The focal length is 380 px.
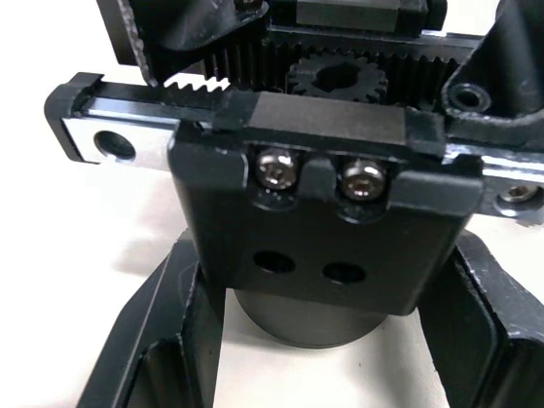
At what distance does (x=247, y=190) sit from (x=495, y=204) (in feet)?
0.12

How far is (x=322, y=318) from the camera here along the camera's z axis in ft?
0.24

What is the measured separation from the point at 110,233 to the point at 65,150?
0.06 metres

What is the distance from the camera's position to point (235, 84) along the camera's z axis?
69mm

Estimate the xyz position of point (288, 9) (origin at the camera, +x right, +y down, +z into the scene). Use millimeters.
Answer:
(3, -36, 71)

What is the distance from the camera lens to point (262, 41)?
6.8 centimetres

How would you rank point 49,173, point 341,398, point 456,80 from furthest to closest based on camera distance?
point 49,173
point 341,398
point 456,80

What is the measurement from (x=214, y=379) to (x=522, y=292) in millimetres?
56

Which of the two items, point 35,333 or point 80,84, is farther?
point 35,333

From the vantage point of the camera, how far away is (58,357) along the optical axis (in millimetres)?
93

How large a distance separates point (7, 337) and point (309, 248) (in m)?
0.09

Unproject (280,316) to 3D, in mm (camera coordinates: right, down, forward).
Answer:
(2, 23, 78)

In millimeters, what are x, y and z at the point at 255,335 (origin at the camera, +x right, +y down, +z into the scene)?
(-4, 32, 95)

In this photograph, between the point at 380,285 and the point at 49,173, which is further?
the point at 49,173

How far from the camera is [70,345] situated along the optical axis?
0.311ft

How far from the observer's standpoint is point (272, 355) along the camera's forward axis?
0.09 meters

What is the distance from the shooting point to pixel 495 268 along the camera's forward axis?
2.54 inches

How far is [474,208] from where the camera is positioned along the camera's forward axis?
0.146 ft

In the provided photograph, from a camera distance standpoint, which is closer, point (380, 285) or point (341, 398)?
point (380, 285)

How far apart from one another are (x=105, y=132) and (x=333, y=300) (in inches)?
1.74

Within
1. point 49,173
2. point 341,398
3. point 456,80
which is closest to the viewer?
point 456,80

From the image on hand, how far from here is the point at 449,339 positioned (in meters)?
0.07

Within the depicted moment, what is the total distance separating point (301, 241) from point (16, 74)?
0.597 feet
